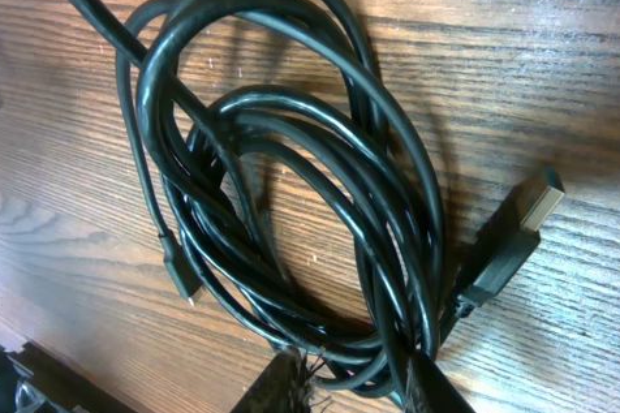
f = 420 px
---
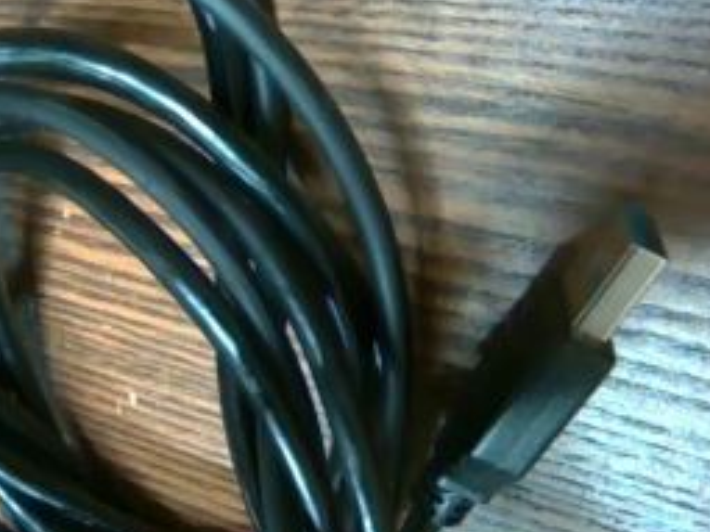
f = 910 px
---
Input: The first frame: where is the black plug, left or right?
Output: Right
